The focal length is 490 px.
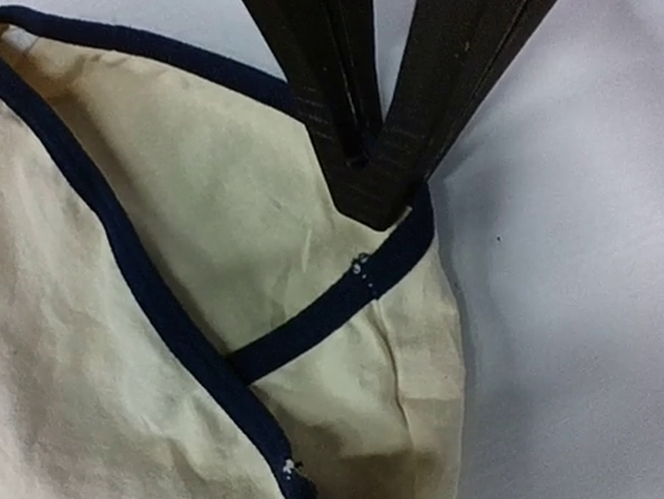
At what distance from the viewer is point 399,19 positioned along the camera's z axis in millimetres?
132

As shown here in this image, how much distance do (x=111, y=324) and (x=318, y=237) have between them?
5.4 cm

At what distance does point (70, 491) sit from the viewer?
0.311 ft

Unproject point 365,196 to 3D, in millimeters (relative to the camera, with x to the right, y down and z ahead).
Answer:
(7, -11, 105)

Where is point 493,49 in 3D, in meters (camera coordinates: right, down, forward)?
(0.026, -0.033, 0.073)

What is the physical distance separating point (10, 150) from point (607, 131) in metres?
0.171

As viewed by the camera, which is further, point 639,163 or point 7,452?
point 639,163

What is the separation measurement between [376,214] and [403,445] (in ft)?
0.170

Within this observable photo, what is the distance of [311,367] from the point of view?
108mm

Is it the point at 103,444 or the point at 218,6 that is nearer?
the point at 103,444

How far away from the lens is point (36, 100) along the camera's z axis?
0.117 m

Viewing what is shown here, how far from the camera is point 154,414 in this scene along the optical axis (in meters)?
0.104

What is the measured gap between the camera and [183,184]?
0.389ft

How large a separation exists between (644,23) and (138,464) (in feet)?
0.662

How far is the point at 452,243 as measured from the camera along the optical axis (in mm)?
120

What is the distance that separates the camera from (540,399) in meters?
0.112

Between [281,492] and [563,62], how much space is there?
140 mm

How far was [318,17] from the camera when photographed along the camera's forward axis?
0.311 feet

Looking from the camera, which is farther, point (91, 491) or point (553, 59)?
point (553, 59)

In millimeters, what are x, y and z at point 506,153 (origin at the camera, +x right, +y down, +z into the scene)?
(47, -26, 124)

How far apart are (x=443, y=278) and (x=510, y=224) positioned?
0.081 feet
